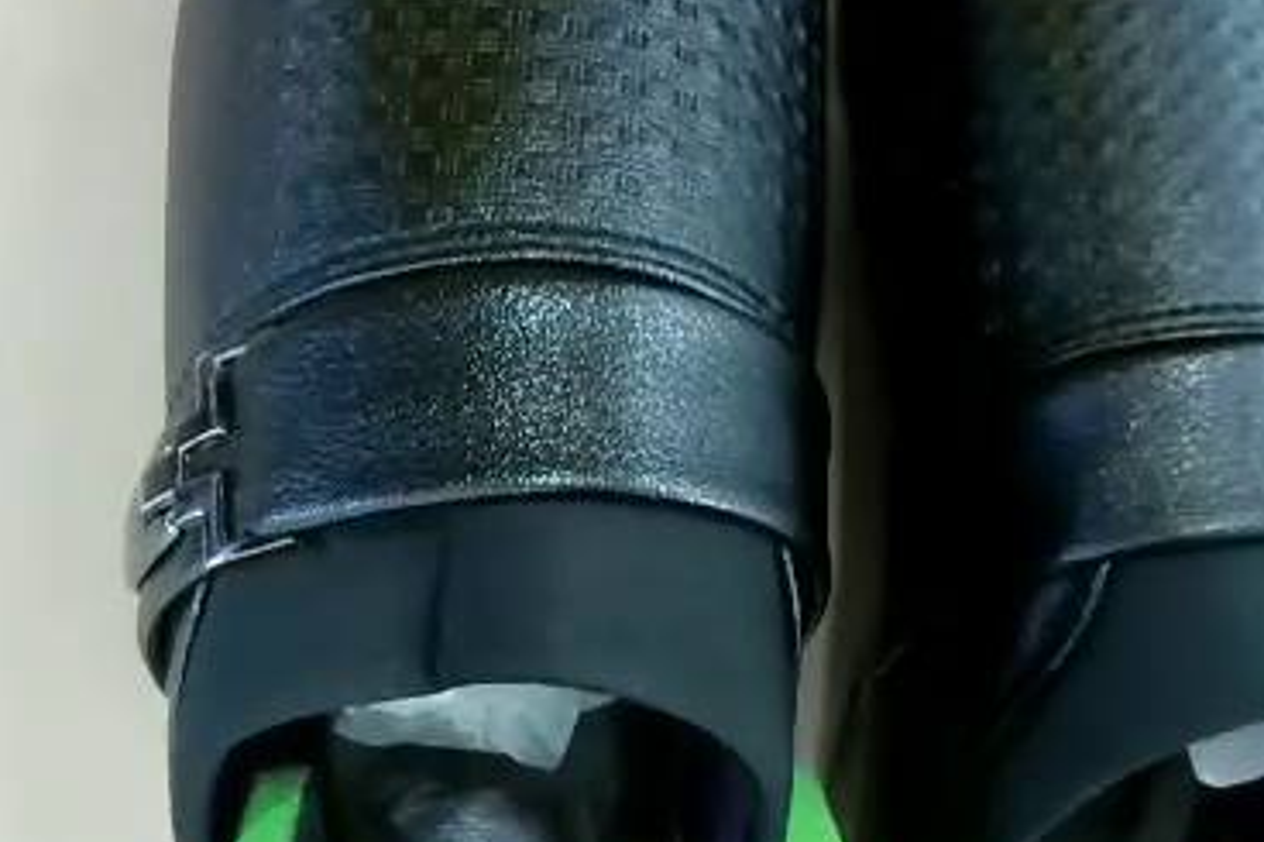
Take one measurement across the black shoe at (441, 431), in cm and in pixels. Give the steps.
True size ≈ 6.8 cm
Endpoints: (166, 431), (819, 431)
Size in the image = 819 - 166 = 653 px
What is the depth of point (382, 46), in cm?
12.6
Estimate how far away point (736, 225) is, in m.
0.125
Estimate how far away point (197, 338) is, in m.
0.131
